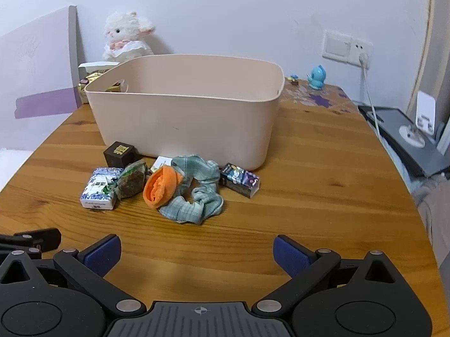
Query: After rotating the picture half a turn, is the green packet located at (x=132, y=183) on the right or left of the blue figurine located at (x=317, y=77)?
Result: Right.
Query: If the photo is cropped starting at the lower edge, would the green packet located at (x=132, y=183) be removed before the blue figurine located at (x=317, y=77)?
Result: Yes.
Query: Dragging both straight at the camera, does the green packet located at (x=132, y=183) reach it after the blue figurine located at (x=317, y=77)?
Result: No.
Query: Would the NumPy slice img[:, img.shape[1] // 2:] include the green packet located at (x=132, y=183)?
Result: No.
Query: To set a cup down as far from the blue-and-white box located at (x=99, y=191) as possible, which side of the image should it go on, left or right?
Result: Right.
